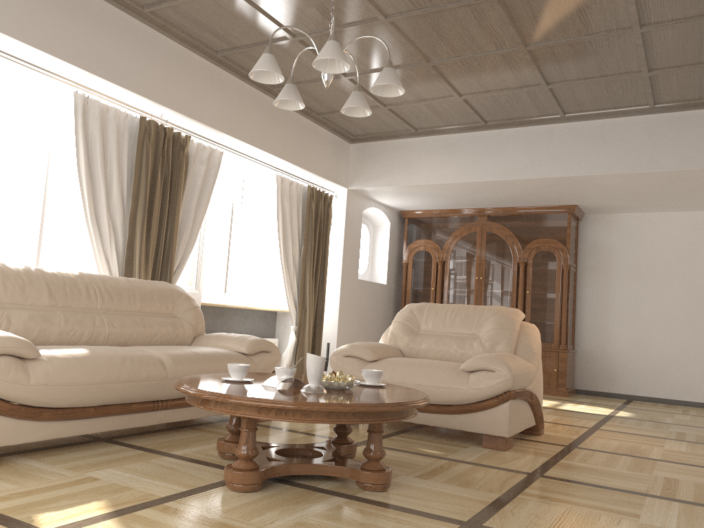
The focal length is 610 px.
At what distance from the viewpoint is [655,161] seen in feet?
18.8

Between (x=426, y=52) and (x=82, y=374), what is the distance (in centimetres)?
356

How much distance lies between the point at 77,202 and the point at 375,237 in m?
4.18

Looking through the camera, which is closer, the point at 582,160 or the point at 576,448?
the point at 576,448

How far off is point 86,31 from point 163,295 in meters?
1.91

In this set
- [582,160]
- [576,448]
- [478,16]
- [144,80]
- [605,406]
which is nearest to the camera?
[576,448]

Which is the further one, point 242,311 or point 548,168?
point 242,311

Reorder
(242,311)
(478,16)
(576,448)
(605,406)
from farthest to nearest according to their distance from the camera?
1. (242,311)
2. (605,406)
3. (478,16)
4. (576,448)

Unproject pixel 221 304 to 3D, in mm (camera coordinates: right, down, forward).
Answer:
(-1375, 429, 6399)

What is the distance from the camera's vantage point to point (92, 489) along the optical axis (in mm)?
2311

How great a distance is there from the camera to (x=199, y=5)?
4405 millimetres

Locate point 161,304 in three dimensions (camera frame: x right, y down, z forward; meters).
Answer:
(-1.27, 0.27, 4.07)

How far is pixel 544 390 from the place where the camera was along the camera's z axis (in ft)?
23.9

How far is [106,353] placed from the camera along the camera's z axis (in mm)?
3046

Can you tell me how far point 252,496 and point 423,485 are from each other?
2.58ft

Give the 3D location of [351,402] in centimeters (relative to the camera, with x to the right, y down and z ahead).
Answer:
(0, 53, 234)

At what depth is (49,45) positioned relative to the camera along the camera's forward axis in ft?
13.1

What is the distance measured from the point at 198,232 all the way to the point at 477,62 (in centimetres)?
280

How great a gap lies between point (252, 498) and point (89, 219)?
2.90m

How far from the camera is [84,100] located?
173 inches

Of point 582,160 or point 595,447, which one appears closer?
point 595,447

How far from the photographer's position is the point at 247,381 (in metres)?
2.79

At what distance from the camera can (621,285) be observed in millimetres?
7586
